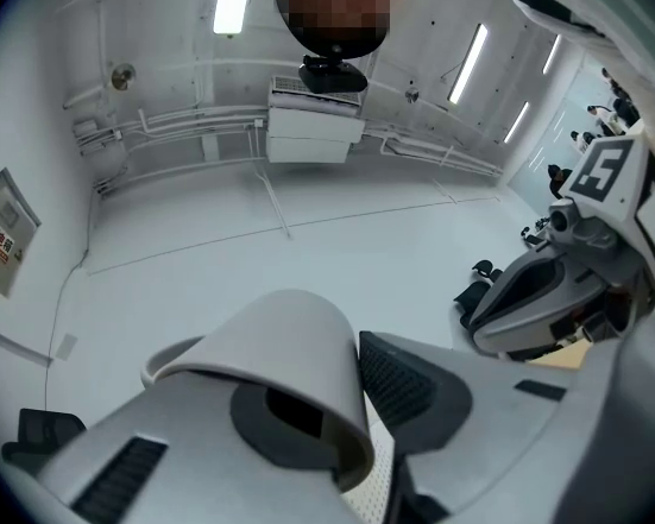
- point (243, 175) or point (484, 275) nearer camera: Point (484, 275)
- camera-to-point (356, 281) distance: 117 cm
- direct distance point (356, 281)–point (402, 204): 117 cm
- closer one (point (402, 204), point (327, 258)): Point (327, 258)
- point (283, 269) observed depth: 113 cm
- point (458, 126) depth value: 264 cm
